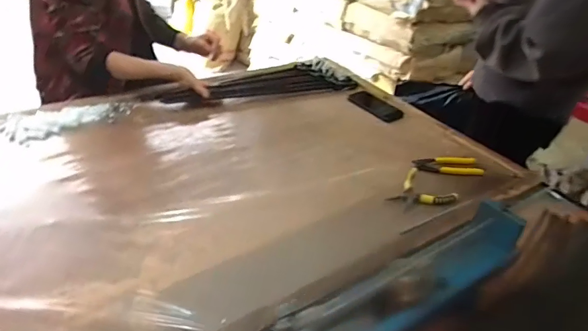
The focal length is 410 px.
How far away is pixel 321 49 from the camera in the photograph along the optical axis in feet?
7.258

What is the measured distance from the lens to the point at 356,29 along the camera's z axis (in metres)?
1.971

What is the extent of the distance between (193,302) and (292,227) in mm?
240

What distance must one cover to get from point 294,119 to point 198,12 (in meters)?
1.875

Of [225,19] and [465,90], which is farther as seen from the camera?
[225,19]

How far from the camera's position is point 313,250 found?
0.750 meters

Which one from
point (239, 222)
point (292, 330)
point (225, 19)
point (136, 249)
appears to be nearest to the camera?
point (292, 330)

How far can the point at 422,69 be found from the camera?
6.159 feet

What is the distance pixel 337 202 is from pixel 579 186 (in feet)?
4.774

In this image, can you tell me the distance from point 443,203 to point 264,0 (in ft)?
6.689

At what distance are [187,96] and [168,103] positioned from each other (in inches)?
2.17

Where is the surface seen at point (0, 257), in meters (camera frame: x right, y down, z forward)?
(-0.468, 0.147, 0.647)

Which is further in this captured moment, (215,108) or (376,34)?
(376,34)

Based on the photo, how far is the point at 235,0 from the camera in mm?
2585

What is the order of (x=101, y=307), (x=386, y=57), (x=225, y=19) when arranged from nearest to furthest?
(x=101, y=307)
(x=386, y=57)
(x=225, y=19)

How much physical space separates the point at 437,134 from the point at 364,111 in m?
0.218

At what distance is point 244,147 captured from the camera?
955 mm

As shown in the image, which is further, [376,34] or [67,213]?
[376,34]

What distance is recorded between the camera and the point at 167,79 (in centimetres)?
108.7

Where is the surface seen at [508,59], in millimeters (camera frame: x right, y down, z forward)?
(545, -270, 1033)

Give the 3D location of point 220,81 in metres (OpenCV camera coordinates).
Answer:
(-0.214, -0.246, 1.185)

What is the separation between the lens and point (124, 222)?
73.8 centimetres

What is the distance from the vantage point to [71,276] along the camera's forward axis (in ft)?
2.085
